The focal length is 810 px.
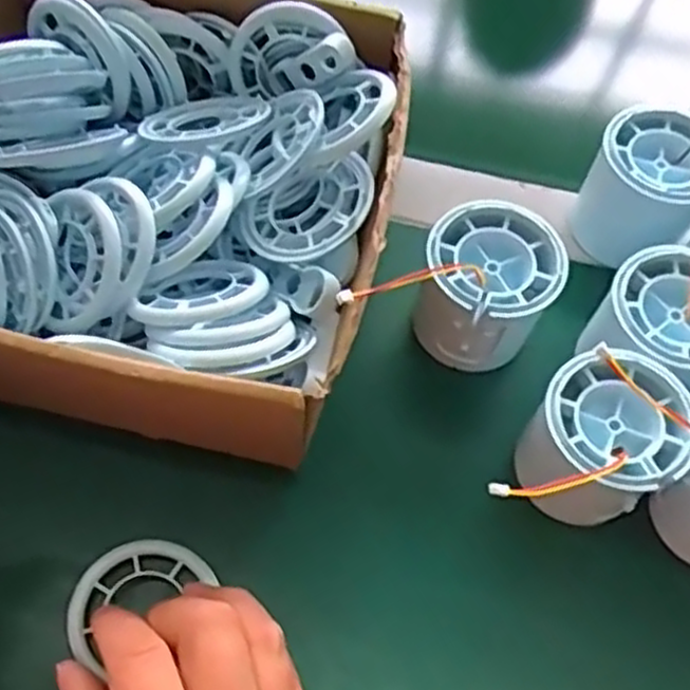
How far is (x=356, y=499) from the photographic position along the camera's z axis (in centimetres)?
35.1

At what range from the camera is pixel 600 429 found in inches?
12.04

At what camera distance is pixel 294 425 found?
0.925ft

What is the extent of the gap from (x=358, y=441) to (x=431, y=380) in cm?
4.4

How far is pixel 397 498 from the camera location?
1.152 feet

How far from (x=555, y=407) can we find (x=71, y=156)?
0.724ft

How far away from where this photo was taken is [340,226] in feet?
1.067

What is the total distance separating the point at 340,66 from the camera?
1.160 ft

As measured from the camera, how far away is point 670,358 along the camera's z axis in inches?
12.43

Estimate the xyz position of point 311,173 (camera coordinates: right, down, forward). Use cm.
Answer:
(-1.4, -7.1, 34.3)

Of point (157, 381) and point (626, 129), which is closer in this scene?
point (157, 381)

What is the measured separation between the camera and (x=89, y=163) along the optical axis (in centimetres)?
34.7

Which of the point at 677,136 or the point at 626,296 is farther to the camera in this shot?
the point at 677,136

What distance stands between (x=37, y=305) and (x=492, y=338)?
0.183 metres

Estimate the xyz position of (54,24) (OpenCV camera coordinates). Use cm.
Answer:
(-13.1, -14.3, 36.5)

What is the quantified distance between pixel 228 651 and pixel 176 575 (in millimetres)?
60

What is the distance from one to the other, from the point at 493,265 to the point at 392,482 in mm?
101

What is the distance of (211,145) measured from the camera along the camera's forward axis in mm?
342

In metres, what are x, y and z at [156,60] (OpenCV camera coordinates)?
(-0.086, -0.129, 0.373)

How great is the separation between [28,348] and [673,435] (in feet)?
0.762

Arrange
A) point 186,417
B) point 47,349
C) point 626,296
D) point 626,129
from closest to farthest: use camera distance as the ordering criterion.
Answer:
1. point 47,349
2. point 186,417
3. point 626,296
4. point 626,129

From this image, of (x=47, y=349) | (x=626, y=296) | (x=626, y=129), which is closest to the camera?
(x=47, y=349)

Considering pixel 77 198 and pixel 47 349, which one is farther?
pixel 77 198
